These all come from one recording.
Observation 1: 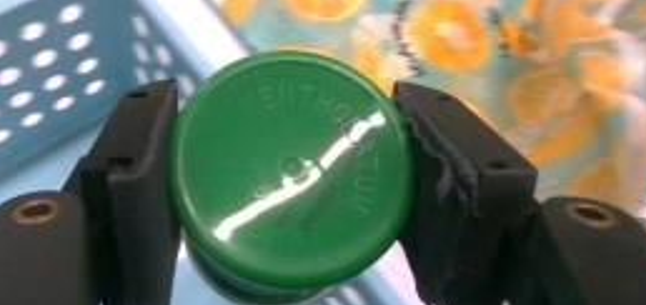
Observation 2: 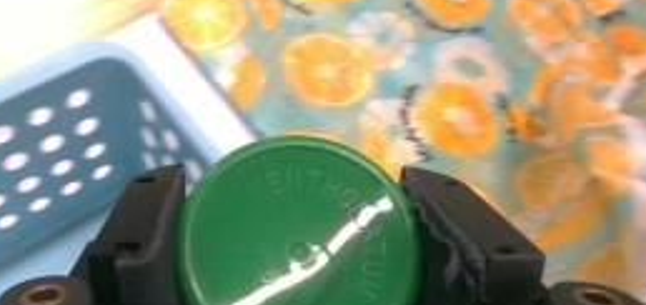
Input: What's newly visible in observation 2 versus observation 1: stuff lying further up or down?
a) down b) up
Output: b) up
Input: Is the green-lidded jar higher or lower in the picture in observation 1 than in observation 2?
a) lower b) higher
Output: b) higher
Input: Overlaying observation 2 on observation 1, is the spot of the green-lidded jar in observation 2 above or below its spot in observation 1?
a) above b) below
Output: b) below
